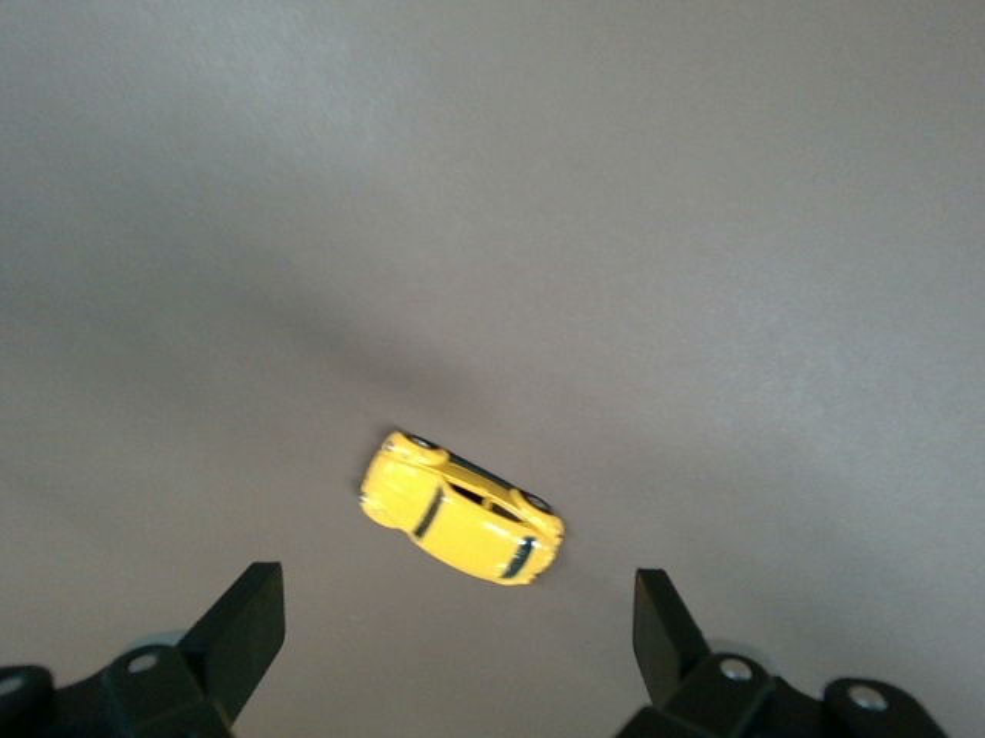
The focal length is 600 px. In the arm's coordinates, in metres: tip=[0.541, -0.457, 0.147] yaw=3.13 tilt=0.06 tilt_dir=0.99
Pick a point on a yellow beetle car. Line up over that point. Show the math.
Yellow beetle car: pixel (484, 526)
Where the gripper would land: (487, 453)
Offset right in the picture: about -0.001 m
Offset up in the picture: about -0.027 m
Picture right, in the arm's axes = (cos(yaw), sin(yaw)) = (cos(3.13), sin(3.13)) = (-1.000, 0.012)
Picture up, in the arm's axes = (-sin(yaw), cos(yaw)) = (-0.012, -1.000)
Move = offset right * picture right + offset up * picture up = -0.001 * (-1.000, 0.012) + (-0.027) * (-0.012, -1.000) = (0.001, 0.027) m
New position = tip + move = (0.541, -0.457) + (0.001, 0.027) = (0.542, -0.430) m
Distance to move = sqrt(0.001^2 + 0.027^2) = 0.027 m
Lined up already (within 0.02 m)? 0.027 >= 0.02, so no
